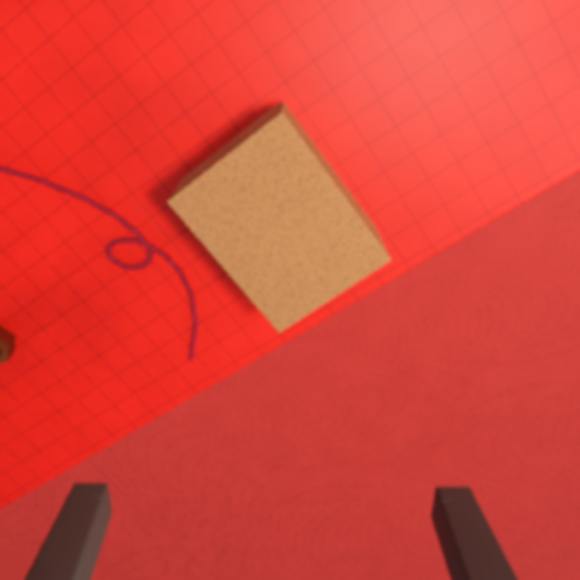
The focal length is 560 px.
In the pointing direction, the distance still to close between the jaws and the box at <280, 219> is 0.29 m.
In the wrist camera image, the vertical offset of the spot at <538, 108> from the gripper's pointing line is 0.03 m up.
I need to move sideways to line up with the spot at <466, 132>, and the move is 0.16 m right.
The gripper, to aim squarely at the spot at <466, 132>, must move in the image up.
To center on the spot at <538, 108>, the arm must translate right.
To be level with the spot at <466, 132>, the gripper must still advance 0.36 m.
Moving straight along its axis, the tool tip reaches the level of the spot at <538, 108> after 0.36 m.
